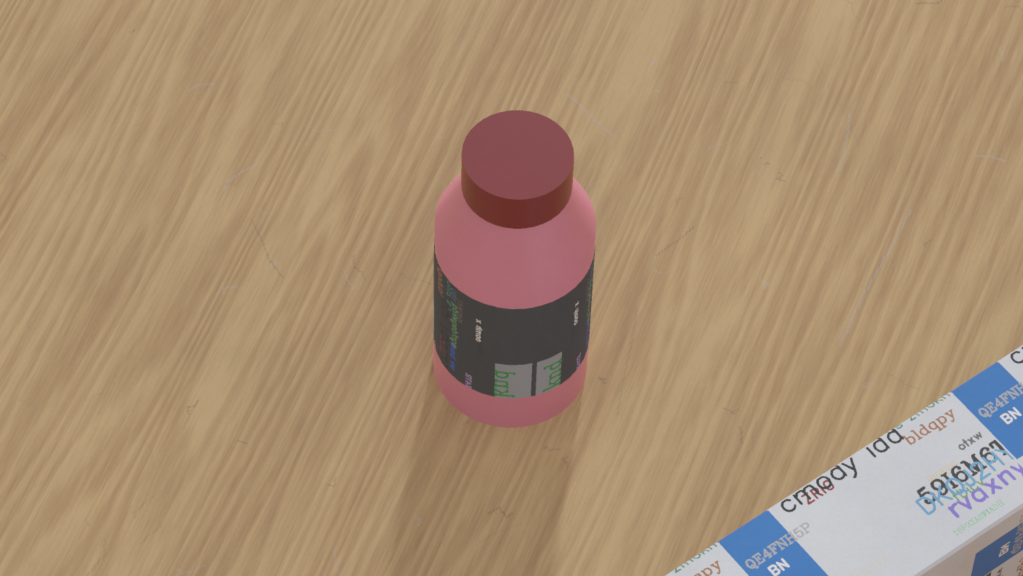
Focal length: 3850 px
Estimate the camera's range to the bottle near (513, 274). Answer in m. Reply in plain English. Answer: The depth is 1.035 m.
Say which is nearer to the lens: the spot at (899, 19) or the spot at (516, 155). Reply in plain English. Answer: The spot at (516, 155) is closer to the camera.
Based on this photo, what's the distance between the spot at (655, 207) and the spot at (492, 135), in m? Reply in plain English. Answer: 0.121 m or so.
